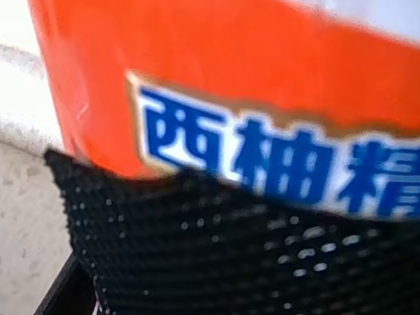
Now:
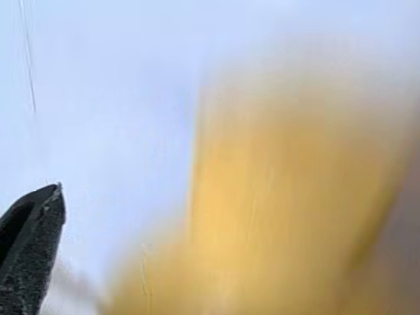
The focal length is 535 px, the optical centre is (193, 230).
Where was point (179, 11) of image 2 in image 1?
out of view
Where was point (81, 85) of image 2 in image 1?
out of view
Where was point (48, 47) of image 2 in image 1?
out of view
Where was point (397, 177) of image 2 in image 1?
out of view
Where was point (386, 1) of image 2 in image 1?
out of view
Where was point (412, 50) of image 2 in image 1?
out of view
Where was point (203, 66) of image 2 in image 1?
out of view
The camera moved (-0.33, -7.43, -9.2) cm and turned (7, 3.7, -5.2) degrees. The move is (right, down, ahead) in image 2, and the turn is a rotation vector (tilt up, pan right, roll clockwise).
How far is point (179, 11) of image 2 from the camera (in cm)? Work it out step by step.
Match in image 1: out of view, so can't triangulate
Estimated depth ≈ 18.5 cm
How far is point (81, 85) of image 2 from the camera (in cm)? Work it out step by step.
Match in image 1: out of view, so can't triangulate
Estimated depth ≈ 23.1 cm
